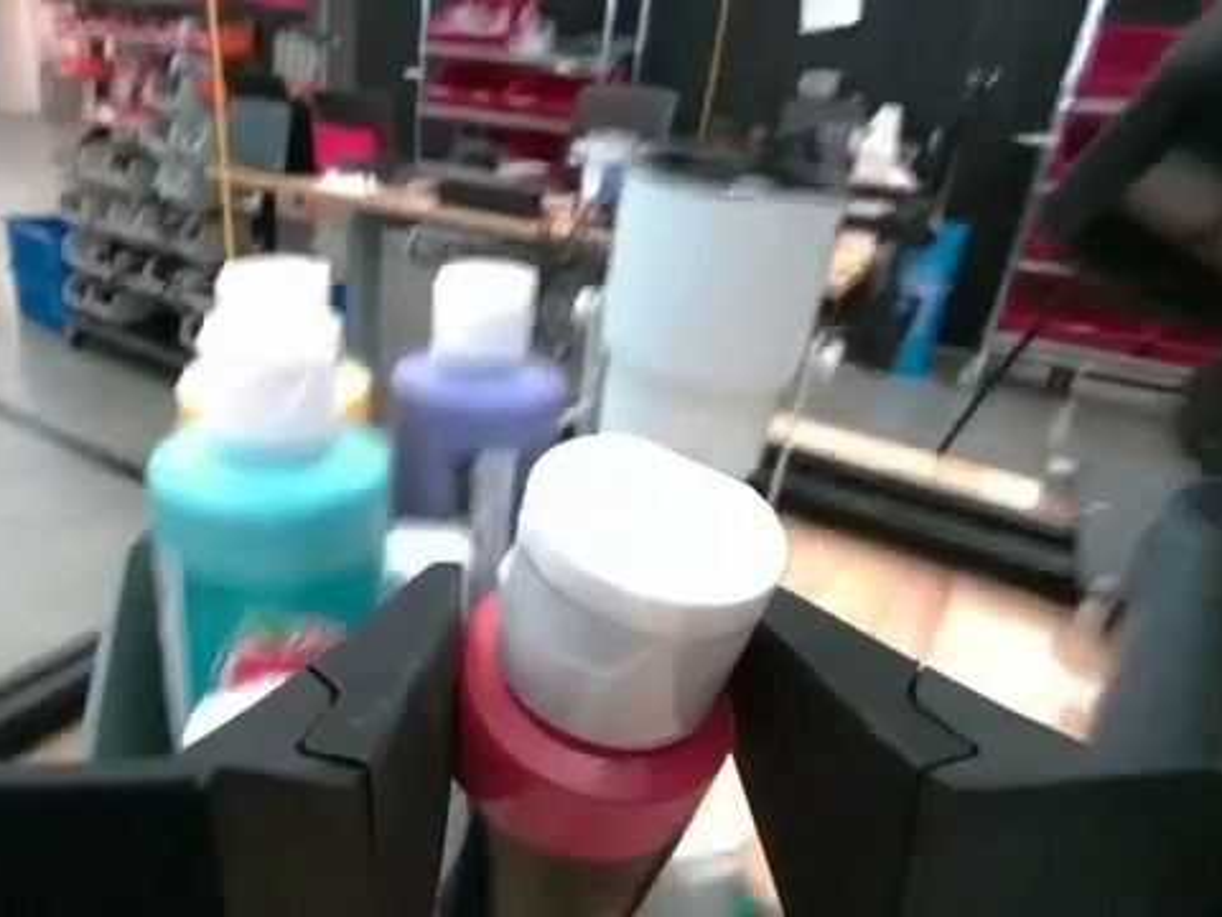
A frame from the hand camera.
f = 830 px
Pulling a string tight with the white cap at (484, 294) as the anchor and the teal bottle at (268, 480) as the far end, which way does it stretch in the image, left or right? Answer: Left.
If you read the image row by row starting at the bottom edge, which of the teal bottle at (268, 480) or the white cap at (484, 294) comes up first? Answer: The teal bottle.
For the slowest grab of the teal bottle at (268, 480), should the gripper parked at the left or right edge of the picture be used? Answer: Right.
